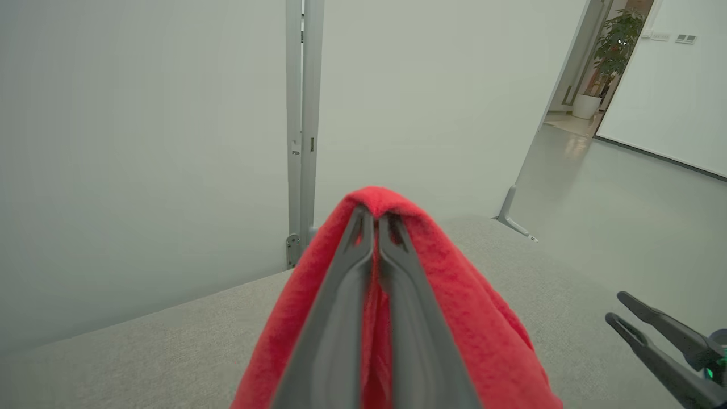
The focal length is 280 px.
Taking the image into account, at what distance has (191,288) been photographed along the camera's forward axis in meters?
0.66

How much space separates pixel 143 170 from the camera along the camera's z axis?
1.661ft

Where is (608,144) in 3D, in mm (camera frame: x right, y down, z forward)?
(2885, -599, 3191)

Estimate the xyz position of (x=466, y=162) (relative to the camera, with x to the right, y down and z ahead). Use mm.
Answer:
(372, -117, 1009)

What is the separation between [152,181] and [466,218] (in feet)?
2.29

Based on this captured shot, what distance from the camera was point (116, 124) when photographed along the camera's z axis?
0.45 m

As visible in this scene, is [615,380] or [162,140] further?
[162,140]

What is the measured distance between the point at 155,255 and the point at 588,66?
4.87 metres

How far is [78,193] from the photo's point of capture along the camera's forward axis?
46.6 cm

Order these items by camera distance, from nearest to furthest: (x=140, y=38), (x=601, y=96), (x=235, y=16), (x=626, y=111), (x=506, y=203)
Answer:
(x=140, y=38) < (x=235, y=16) < (x=506, y=203) < (x=626, y=111) < (x=601, y=96)

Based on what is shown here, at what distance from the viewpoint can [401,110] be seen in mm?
762

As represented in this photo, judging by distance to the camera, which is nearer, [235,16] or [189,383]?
[189,383]

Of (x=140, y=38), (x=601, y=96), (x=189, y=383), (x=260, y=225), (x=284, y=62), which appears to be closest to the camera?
(x=189, y=383)

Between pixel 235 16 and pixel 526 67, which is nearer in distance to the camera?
pixel 235 16

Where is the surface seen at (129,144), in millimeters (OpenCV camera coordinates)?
(-417, -90, 476)

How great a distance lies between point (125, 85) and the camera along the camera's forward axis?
1.434 ft

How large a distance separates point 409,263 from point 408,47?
0.72m

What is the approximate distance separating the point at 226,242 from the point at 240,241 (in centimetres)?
3.1

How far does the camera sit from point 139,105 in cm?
46.0

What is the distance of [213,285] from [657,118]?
4074 millimetres

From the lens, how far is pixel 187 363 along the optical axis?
1.023ft

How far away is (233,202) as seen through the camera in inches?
24.71

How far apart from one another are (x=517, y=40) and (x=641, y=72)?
3.21 m
